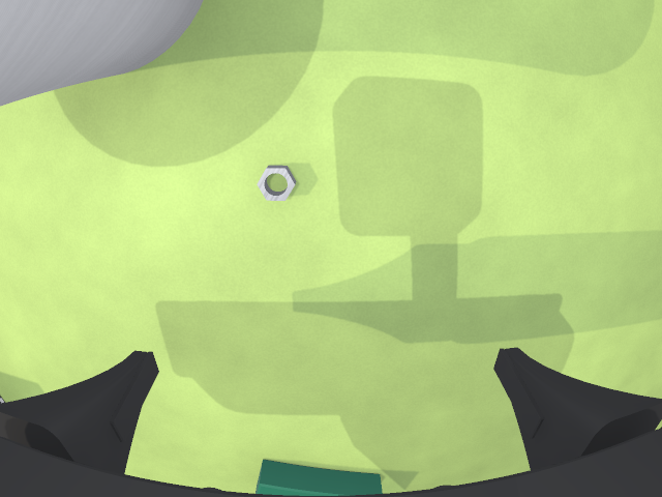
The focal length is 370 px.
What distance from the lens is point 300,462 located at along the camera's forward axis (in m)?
0.161

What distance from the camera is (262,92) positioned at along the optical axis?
0.098 metres

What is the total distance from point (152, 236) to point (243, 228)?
33mm

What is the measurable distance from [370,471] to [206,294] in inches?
4.95

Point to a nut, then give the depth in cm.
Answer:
(271, 193), 10.6 cm

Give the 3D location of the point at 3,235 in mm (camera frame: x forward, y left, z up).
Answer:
(112, 139, 6)

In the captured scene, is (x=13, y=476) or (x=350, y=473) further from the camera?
(x=350, y=473)

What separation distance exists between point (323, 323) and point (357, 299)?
15mm

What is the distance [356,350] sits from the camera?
0.436 feet

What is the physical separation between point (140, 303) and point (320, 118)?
93 mm

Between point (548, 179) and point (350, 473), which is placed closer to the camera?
point (548, 179)

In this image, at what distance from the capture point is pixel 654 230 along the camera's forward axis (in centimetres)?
11.6

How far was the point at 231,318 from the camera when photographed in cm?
12.7

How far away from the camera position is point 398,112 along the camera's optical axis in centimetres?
10.1

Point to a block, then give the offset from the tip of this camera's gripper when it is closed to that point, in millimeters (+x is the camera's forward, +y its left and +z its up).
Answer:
[313,480], offset (60, 7, -81)

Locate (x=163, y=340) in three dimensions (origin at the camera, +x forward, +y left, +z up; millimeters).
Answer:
(131, 65, -36)

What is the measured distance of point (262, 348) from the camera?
132mm

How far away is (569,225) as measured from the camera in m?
0.115

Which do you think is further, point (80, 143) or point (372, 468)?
point (372, 468)
